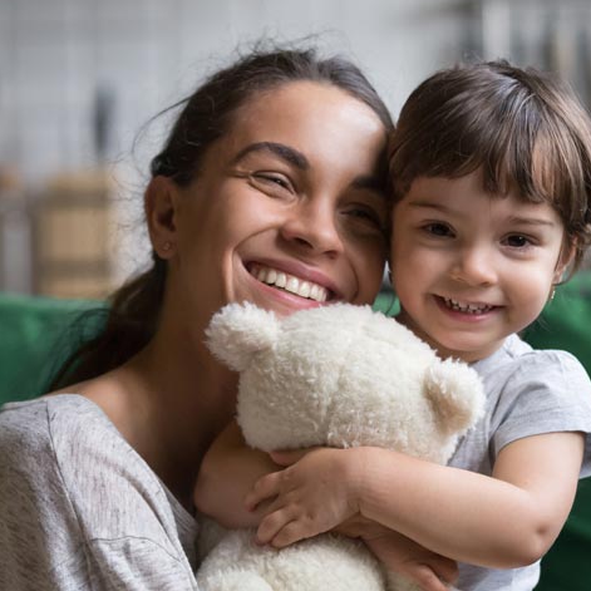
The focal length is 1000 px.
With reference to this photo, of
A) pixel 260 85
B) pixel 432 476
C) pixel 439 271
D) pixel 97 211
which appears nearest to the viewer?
pixel 432 476

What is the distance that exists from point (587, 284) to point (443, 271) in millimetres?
489

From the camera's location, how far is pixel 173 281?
104 cm

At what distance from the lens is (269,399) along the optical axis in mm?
760

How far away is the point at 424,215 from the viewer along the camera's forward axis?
2.86ft

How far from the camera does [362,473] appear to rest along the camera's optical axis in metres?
0.72

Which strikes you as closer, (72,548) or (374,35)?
(72,548)

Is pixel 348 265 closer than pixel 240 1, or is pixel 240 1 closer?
pixel 348 265

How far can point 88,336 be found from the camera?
1.24 m

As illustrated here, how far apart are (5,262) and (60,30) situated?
993 mm

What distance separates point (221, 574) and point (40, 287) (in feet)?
11.0

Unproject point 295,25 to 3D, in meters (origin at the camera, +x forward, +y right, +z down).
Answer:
(4.06, 0.00, -1.08)

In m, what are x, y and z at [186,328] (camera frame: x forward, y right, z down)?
(1.00, -0.11, 0.03)

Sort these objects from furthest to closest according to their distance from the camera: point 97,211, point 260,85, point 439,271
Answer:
point 97,211
point 260,85
point 439,271

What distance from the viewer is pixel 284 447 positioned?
2.53 feet

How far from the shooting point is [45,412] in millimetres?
812

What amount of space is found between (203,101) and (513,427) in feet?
1.59

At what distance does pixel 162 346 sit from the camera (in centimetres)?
101

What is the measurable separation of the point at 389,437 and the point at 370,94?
427 millimetres

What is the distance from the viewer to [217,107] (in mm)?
1029

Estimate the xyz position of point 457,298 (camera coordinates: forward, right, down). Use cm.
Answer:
(85, 14, 0)

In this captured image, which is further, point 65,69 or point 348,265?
point 65,69

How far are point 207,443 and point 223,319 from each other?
0.92 ft
